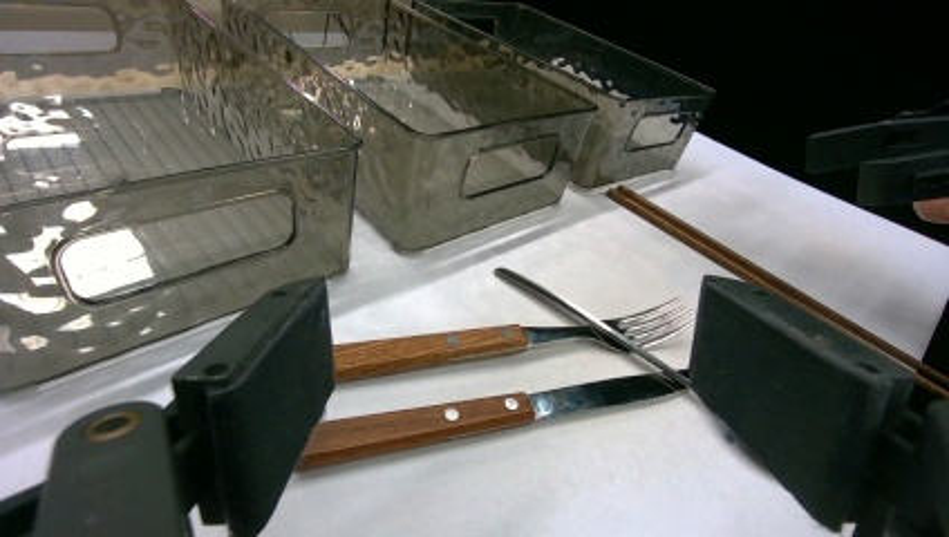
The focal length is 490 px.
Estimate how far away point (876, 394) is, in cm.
6.4
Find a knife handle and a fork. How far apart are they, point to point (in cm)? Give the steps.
Knife handle: at (354, 439), depth ≈ 18.2 cm
Fork: at (370, 359), depth ≈ 21.0 cm
Difference in the image plane ≈ 2.5 cm
Depth difference = 21.0 − 18.2 = 2.8 cm
Total distance = √(difference in the image plane² + depth difference²) = √(2.5² + 2.8²) = 3.8 cm
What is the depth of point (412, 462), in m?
0.187
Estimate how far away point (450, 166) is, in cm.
26.1
